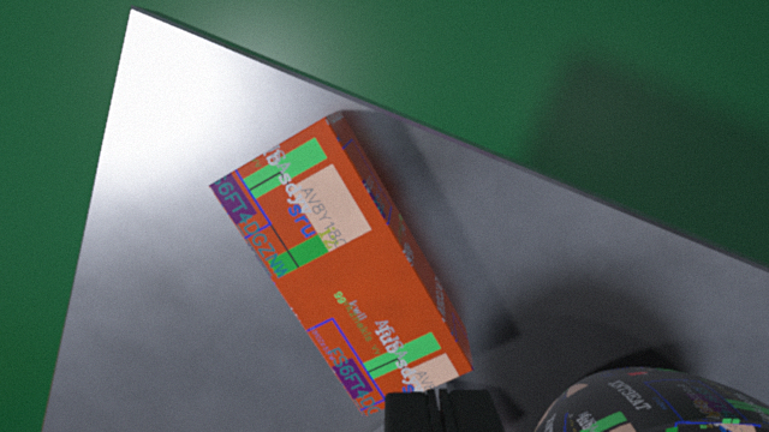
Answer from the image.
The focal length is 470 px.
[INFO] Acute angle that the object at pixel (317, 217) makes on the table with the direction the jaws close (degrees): 63°
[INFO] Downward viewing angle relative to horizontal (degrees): 73°
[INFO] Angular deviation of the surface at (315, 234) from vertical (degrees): 90°
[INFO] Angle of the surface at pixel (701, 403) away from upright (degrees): 5°
